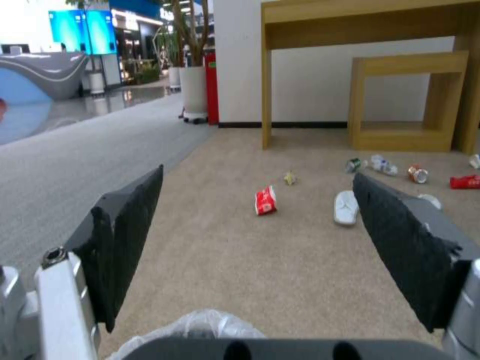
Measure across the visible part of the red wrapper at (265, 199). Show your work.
Actual span ≈ 9.8 cm
Opposite edges: (254, 203), (275, 197)
Apparent span = √((275 - 254)² + (203 - 197)²) = 22 px
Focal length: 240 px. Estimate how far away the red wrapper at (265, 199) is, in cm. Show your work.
Depth = focal length × actual span / apparent span = 240 × 9.8 / 22 = 106.9 cm
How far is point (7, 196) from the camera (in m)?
1.417
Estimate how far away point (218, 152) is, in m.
1.846
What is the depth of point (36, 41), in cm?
577.6
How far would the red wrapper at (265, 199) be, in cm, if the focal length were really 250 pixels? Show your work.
Depth = focal length × actual span / apparent span = 250 × 9.8 / 22 = 111.4 cm
